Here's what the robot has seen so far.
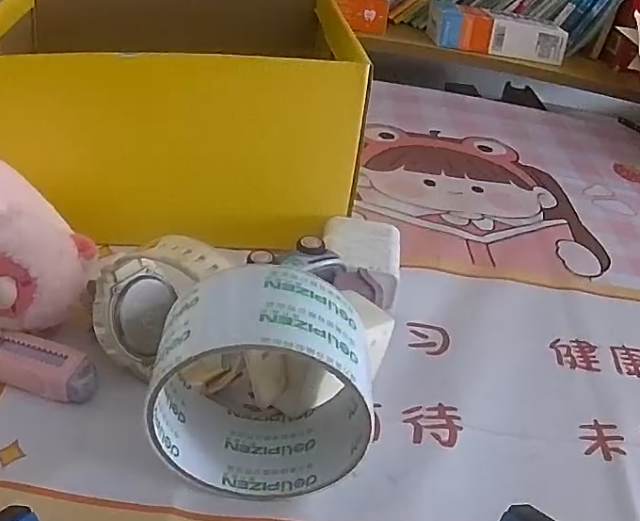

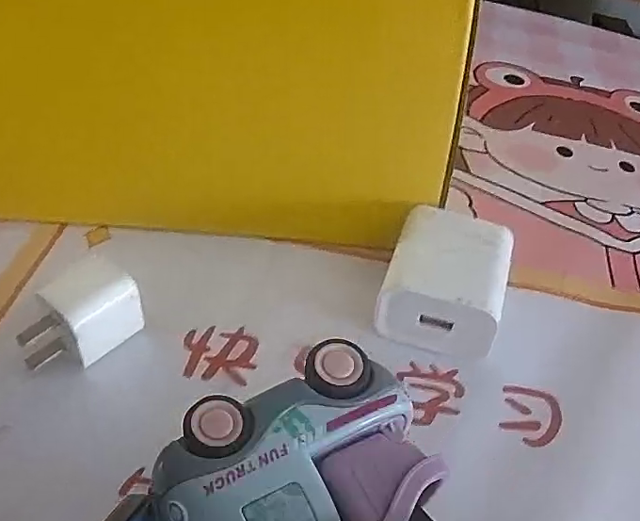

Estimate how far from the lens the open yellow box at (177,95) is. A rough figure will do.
roughly 25 cm
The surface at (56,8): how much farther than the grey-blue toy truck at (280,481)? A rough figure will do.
roughly 10 cm
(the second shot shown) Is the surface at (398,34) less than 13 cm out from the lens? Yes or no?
no
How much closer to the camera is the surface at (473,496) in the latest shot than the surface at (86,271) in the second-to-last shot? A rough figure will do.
11 cm
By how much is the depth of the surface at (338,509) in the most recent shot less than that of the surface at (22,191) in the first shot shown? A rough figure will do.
19 cm
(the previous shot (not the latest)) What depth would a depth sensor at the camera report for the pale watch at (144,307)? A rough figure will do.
roughly 30 cm
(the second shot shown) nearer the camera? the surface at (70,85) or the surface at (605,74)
the surface at (70,85)
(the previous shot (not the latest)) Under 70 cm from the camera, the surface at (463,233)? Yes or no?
yes
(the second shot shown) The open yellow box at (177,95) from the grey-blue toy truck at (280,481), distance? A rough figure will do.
roughly 17 cm
